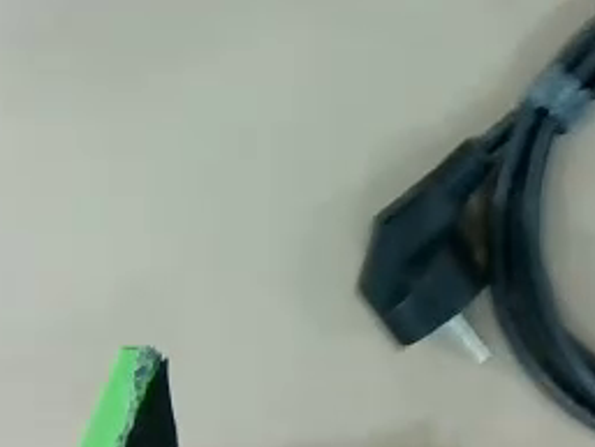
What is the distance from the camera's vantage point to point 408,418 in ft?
0.914

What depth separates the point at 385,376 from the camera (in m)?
0.279

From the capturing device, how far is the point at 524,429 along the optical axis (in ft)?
0.896

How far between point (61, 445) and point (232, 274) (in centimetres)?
9.5

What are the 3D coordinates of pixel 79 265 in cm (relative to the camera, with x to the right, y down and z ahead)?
(-7.8, 1.6, 29.3)

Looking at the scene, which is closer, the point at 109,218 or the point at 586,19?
the point at 586,19

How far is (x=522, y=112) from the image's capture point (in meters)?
0.251

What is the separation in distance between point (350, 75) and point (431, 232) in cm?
6.2

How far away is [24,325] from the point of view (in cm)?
29.8

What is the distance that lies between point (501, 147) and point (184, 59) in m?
0.112

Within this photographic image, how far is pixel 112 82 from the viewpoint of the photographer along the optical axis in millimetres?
288

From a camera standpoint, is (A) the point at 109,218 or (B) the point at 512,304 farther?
(A) the point at 109,218

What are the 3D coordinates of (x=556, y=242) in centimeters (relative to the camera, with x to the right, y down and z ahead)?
(8.5, 0.7, 26.8)

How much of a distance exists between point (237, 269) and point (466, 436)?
9.7 centimetres

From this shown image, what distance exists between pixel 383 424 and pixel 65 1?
0.614 ft

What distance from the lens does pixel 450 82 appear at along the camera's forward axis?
271mm

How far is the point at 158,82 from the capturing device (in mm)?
286

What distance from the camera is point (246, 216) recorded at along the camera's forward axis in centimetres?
28.3

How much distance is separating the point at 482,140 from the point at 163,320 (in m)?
0.125

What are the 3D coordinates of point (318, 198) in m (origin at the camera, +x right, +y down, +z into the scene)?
(0.007, -0.008, 0.279)
